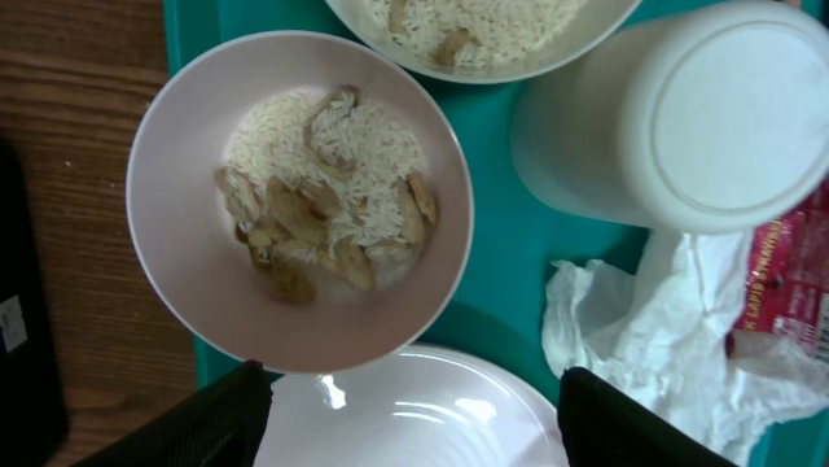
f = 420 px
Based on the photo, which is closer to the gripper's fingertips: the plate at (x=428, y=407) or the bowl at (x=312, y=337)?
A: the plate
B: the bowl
B: the bowl
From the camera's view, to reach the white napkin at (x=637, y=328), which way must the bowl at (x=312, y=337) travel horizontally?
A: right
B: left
A: right
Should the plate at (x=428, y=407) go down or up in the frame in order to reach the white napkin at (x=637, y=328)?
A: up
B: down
A: up
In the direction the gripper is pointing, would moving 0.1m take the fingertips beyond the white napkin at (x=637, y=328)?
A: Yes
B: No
A: Yes
